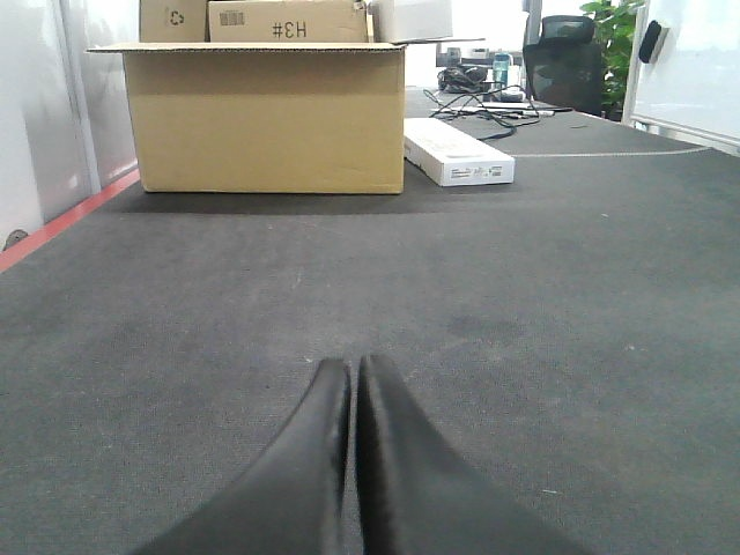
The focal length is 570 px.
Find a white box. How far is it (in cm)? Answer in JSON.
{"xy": [401, 20], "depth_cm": 82.0}
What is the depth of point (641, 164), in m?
1.197
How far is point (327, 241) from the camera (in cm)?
75.6
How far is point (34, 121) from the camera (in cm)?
86.3
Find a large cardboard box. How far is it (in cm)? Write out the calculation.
Location: (232, 116)
Endpoints: (132, 117), (402, 117)
Apparent span = 402 - 132 = 270 px
Real span ≈ 43.9 cm
Depth = focal length * real span / apparent span = 570 * 43.9 / 270 = 92.7 cm
